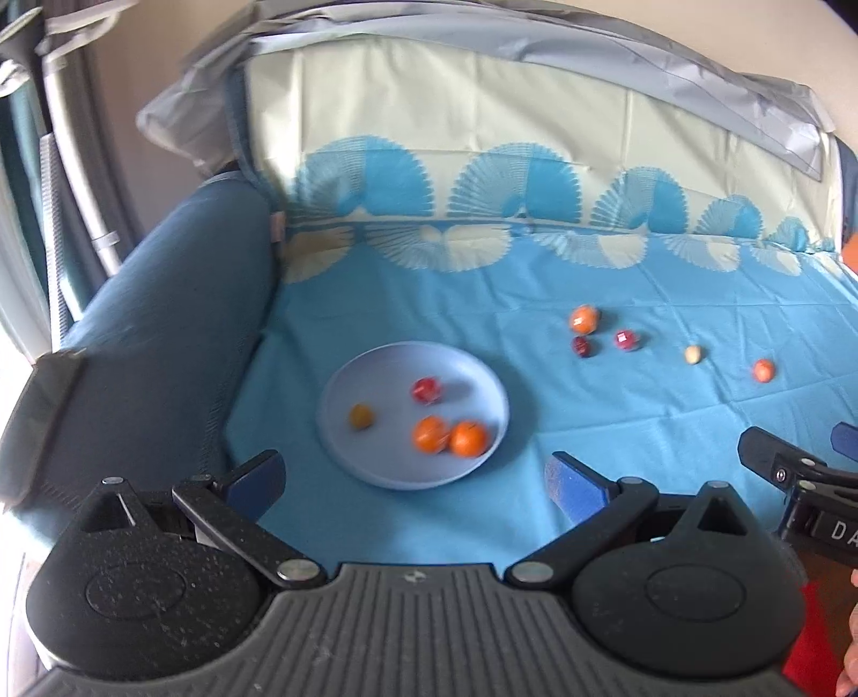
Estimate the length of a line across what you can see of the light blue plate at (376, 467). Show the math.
Real size ≈ 20.2 cm
Edge pixels: (316, 416), (509, 416)
Size in pixels = 509 − 316 = 193 px
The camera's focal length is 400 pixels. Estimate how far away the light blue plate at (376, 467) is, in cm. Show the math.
Depth = focal length × real size / size in pixels = 400 × 20.2 / 193 = 41.9 cm
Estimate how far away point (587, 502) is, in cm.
10.5
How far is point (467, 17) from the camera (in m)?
0.50
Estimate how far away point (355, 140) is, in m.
0.62
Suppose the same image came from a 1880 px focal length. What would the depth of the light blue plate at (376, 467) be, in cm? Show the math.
Depth = focal length × real size / size in pixels = 1880 × 20.2 / 193 = 196.8 cm
